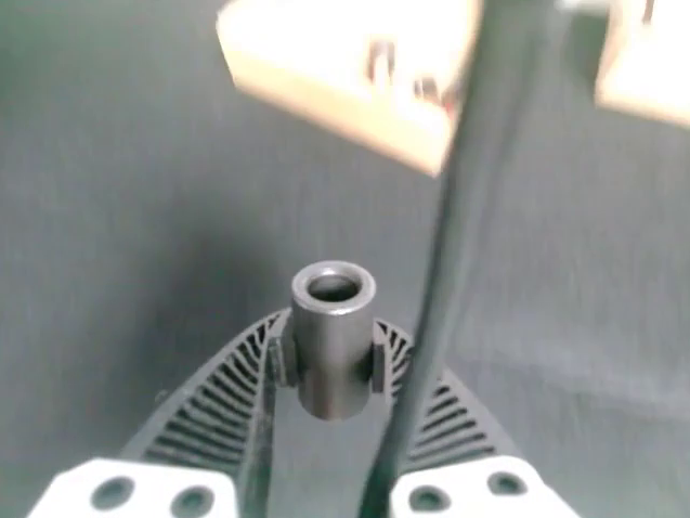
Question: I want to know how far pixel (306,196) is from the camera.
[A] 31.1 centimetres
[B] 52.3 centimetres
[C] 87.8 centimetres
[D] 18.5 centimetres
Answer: A

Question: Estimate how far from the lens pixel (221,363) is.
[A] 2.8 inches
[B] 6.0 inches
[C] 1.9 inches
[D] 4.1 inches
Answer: D

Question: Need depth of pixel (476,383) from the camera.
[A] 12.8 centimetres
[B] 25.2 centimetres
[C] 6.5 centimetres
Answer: B

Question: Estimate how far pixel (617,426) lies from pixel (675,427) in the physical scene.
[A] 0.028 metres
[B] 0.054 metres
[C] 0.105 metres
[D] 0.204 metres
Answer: A

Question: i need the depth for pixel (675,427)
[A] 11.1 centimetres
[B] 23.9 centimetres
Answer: B

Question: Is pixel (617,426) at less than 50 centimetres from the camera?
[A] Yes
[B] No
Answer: A

